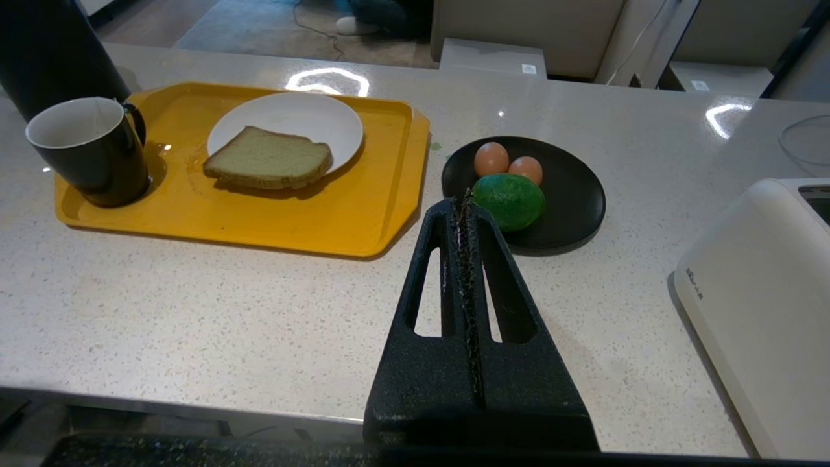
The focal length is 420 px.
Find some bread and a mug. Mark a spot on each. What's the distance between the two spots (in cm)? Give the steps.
Bread: at (266, 159), depth ≈ 52.2 cm
Mug: at (96, 144), depth ≈ 42.5 cm
Offset in the image plane ≈ 14.3 cm
Depth offset = 52.2 - 42.5 = 9.7 cm
Distance = sqrt(offset in the image plane^2 + depth offset^2) = sqrt(14.3^2 + 9.7^2) = 17.3 cm
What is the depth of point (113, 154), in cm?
44.5
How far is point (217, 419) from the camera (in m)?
0.36
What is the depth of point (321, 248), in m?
0.46
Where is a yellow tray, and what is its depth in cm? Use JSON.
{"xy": [341, 216], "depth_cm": 50.5}
